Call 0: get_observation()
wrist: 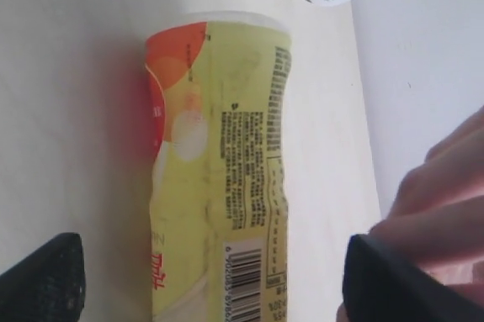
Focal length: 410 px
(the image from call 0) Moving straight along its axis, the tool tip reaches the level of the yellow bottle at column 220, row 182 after 1.8 in.
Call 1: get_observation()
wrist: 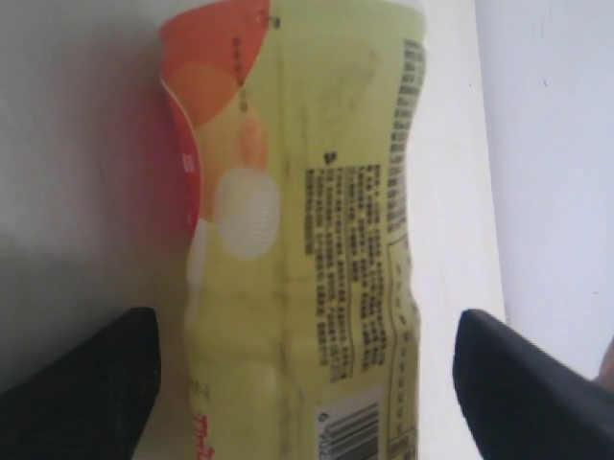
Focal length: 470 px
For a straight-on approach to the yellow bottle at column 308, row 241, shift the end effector 0.0 in left and 1.3 in up.
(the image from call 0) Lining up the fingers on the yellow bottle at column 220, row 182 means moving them 0.1 in right and 0.2 in up.
